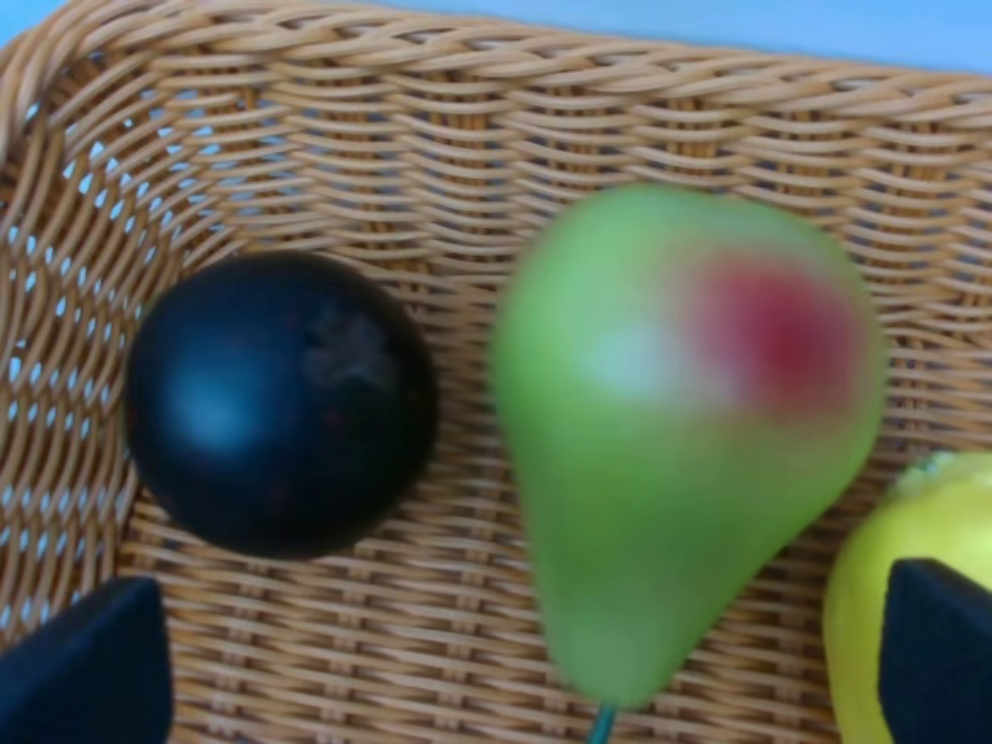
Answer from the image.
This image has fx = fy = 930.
how far left right up down to get on the pear seen at [682, 434]
[metres]
=> right by 0.028 m, then up by 0.004 m
How much more forward travel do the fingers need to be level with the pear seen at [682, 434], in metres?
=> 0.046 m
